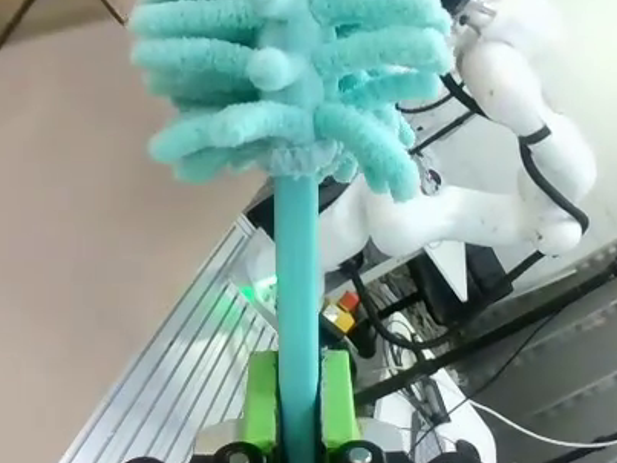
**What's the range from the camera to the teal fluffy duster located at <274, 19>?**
4 inches

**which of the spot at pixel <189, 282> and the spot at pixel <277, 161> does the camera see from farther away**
The spot at pixel <189, 282>

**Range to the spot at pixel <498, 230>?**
42 inches

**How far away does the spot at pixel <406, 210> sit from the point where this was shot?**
40 inches

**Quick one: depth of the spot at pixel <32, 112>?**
27 inches

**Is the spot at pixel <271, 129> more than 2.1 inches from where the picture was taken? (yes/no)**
Yes

